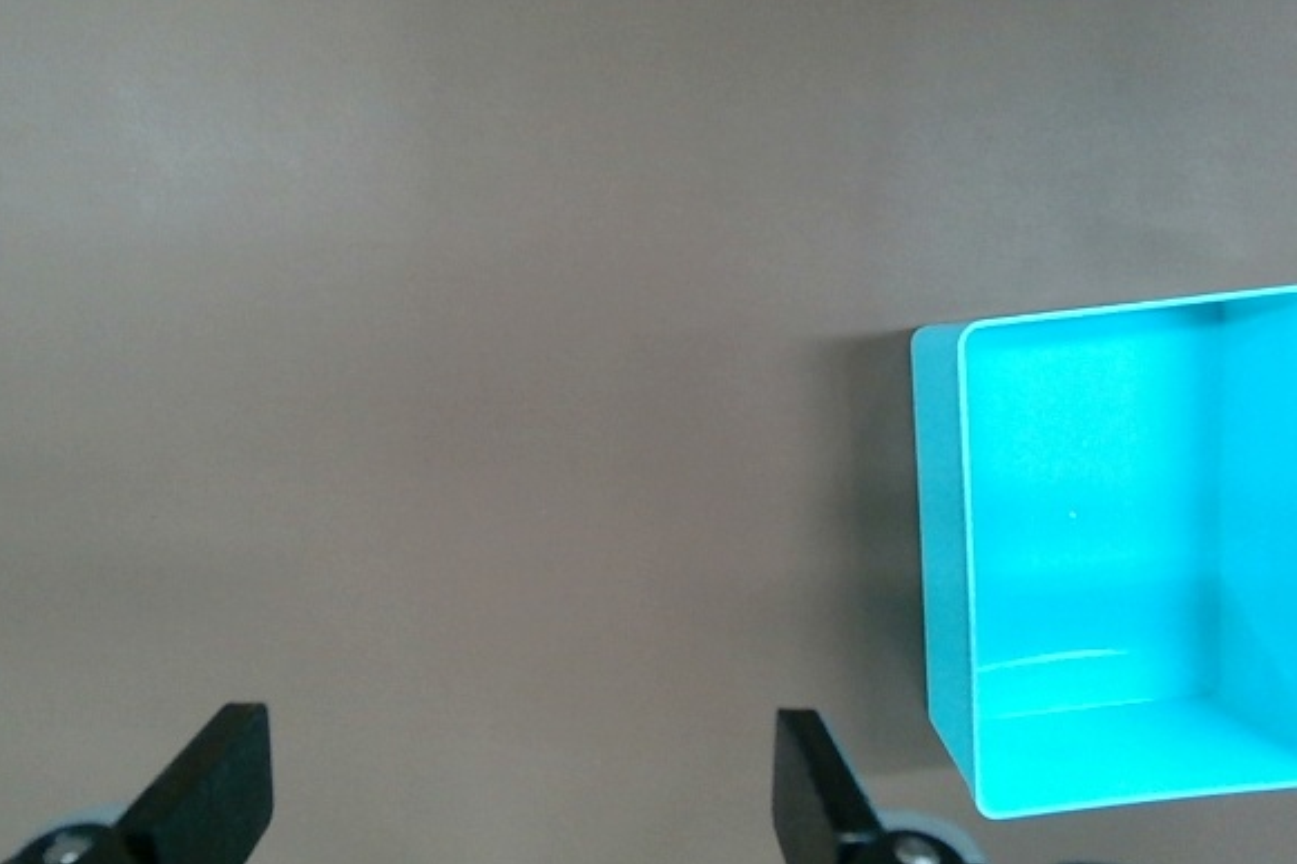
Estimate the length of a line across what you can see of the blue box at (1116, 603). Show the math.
Real span ≈ 32.8 cm
Opposite edges: (1103, 308), (1126, 801)
Span in pixels = √((1126 − 1103)² + (801 − 308)²) = 494 px
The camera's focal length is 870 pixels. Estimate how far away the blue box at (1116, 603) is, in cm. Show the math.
Distance = focal length × real span / span in pixels = 870 × 32.8 / 494 = 57.8 cm
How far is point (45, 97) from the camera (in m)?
0.573
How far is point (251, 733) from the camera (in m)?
0.141
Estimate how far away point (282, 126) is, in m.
0.577
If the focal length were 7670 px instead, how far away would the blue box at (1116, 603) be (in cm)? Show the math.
Distance = focal length × real span / span in pixels = 7670 × 32.8 / 494 = 509.3 cm
